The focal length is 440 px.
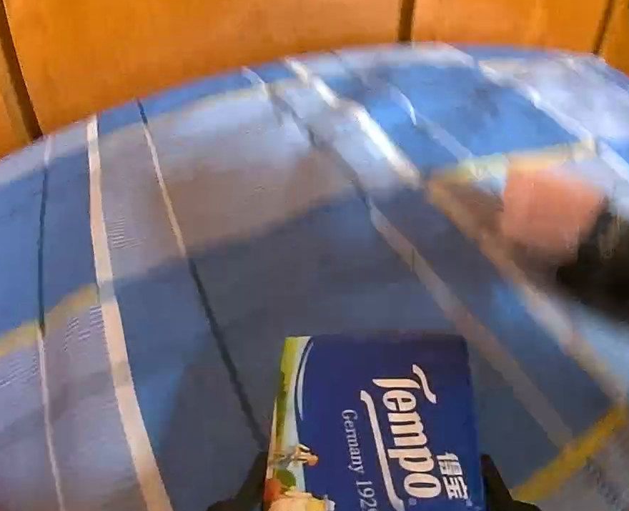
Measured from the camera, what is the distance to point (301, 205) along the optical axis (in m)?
0.229

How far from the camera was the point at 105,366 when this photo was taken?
162 millimetres

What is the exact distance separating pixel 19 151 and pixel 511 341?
382 mm

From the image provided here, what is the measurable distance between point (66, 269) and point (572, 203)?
0.817 ft

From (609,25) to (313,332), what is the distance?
72.2cm

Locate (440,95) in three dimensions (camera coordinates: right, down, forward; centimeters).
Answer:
(9.7, -13.5, 33.5)

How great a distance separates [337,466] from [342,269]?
0.114m

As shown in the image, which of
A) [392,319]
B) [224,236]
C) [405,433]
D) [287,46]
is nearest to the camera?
[405,433]

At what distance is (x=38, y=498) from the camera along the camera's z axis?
0.121 m

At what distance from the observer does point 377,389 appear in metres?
0.104

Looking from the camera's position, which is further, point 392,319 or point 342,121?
point 342,121

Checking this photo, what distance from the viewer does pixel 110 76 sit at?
0.341 metres

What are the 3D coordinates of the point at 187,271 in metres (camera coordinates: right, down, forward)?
(-0.058, 0.006, 0.197)

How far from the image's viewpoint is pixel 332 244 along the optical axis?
20.8cm

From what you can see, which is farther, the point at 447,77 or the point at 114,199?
the point at 447,77

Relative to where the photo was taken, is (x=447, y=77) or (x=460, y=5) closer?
(x=447, y=77)

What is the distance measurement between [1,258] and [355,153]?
0.727ft

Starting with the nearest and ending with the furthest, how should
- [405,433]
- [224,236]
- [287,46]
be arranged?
[405,433], [224,236], [287,46]

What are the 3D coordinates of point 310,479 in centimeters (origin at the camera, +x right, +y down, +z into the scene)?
(-0.2, 4.9, 8.9)

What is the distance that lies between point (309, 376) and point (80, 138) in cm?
29.5

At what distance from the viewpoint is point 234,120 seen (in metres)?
0.299

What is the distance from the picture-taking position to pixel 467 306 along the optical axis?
18.0 cm

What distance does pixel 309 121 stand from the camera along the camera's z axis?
0.969ft
